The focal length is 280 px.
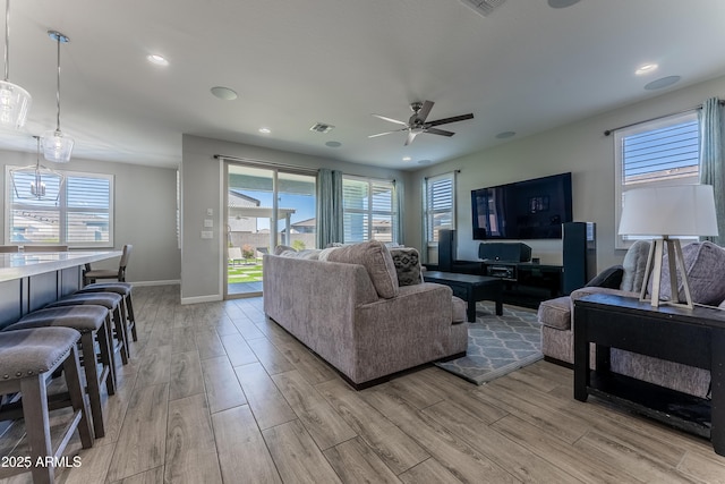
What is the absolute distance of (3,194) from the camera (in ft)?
17.1

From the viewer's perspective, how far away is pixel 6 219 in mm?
5234

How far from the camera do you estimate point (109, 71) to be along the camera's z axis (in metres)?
2.83

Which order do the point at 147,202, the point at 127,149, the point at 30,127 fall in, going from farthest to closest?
the point at 147,202, the point at 127,149, the point at 30,127

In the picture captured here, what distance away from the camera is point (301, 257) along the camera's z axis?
287 centimetres

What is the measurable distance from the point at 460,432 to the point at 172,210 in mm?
7304

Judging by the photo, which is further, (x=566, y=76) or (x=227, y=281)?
(x=227, y=281)

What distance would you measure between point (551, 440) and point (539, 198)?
13.1ft

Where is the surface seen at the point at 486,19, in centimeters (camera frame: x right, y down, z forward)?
(96, -171, 219)

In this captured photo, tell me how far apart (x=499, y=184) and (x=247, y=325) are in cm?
476

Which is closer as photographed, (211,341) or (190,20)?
(190,20)

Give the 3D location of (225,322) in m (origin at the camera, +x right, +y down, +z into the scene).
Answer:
(-1.68, 0.99, 3.50)

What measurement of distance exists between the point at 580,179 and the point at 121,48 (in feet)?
18.3

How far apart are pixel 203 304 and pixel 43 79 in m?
3.21

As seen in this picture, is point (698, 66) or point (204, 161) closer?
point (698, 66)

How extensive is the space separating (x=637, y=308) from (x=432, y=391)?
1250 millimetres

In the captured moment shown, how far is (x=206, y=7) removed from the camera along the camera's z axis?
6.75 feet

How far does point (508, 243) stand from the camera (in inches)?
191

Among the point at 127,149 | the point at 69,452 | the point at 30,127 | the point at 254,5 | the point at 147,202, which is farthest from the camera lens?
the point at 147,202

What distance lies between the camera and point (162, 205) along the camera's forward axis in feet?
21.3

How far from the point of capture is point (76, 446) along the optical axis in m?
1.37

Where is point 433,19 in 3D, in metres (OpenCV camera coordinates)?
(0.55, -1.72, 2.19)

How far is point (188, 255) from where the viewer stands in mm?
4617
